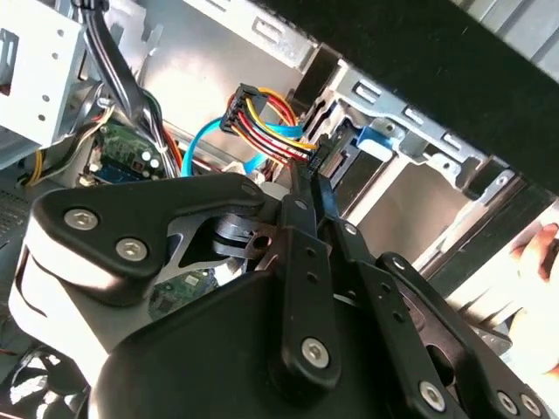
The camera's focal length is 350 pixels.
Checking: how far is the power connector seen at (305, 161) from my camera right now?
About 0.172m.
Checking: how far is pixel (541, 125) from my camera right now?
About 0.141m.
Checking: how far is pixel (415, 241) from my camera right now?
About 0.232m.
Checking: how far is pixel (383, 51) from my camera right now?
About 0.130m.
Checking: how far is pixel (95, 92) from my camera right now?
About 0.225m.
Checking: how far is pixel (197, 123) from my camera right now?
About 0.324m.
